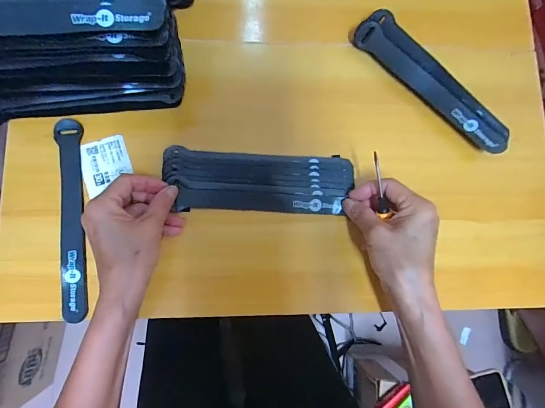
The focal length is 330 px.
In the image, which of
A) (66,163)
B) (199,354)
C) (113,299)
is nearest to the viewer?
(113,299)

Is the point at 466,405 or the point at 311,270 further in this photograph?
the point at 311,270

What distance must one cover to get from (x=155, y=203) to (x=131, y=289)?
8.3cm

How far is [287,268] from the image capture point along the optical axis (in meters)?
0.368

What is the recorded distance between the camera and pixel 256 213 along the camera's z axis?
365 millimetres

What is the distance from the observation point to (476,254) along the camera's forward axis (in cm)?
39.4

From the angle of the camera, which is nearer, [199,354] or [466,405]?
[466,405]

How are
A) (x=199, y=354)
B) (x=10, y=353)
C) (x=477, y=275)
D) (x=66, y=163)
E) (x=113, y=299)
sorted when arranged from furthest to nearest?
(x=10, y=353) → (x=199, y=354) → (x=477, y=275) → (x=66, y=163) → (x=113, y=299)

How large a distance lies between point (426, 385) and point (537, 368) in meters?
0.747

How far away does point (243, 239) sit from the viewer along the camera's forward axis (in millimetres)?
365

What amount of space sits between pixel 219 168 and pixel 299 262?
13.7 cm

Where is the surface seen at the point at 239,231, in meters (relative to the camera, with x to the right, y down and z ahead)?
(-0.038, 0.031, 0.363)

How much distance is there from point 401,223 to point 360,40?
0.212m

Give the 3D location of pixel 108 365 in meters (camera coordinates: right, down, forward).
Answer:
(-0.132, 0.130, 0.254)

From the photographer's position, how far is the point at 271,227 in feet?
1.209

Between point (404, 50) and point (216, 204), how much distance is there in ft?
0.867

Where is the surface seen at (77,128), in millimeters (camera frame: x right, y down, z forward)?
(-204, -78, 328)

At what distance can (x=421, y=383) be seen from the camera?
0.293 meters

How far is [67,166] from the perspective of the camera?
319 millimetres

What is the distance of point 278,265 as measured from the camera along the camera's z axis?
369 mm

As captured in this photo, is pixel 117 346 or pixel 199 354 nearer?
pixel 117 346

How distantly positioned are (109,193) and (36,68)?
13.3cm

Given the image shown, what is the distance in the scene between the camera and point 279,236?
37.0 cm
